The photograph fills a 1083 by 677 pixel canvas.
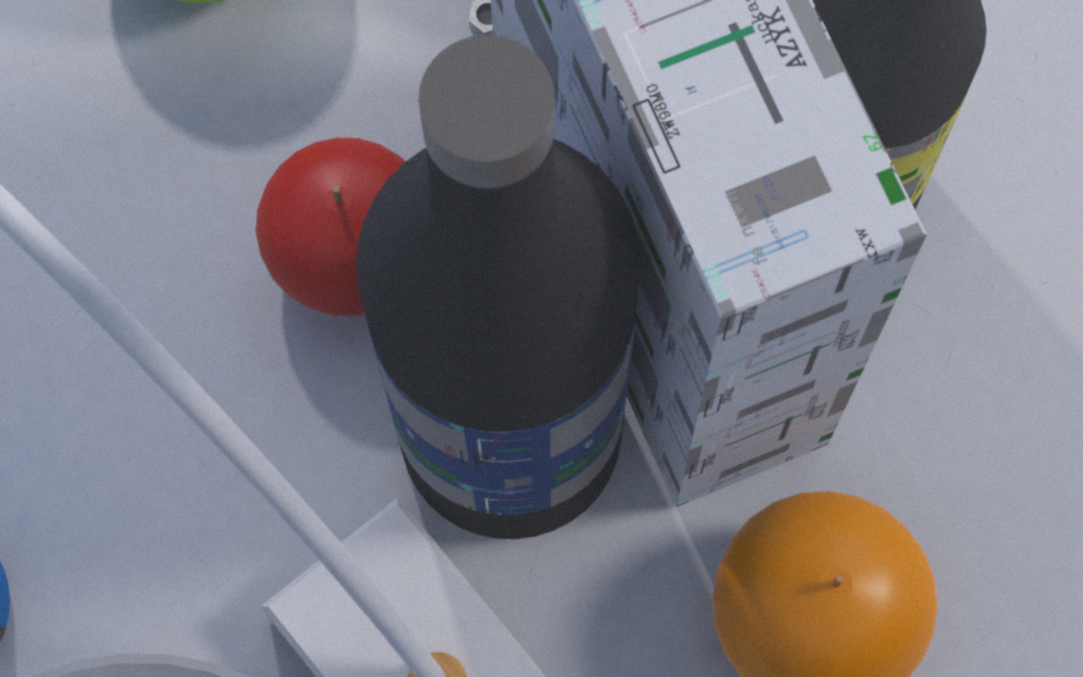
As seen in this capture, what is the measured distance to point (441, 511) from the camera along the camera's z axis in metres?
0.79

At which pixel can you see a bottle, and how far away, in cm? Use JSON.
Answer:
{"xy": [501, 299], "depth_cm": 58.7}

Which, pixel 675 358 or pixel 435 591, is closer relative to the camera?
pixel 675 358

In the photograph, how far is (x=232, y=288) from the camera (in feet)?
2.69

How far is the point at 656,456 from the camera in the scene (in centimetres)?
79.7

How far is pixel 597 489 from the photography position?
0.79 m

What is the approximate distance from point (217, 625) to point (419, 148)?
0.18m

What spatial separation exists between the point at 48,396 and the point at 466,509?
0.16 metres

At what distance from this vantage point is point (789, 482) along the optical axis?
2.627 ft

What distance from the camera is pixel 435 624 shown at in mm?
762

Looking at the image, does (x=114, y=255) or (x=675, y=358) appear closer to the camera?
(x=675, y=358)

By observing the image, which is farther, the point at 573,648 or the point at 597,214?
the point at 573,648

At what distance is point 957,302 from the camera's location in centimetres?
81.9

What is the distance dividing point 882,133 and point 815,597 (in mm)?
144

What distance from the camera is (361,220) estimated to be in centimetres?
77.0

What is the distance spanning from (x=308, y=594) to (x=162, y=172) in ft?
0.55

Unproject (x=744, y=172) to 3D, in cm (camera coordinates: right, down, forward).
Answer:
(5.1, -4.2, 59.5)

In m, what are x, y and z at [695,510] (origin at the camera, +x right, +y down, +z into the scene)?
(0.052, 0.058, 0.798)
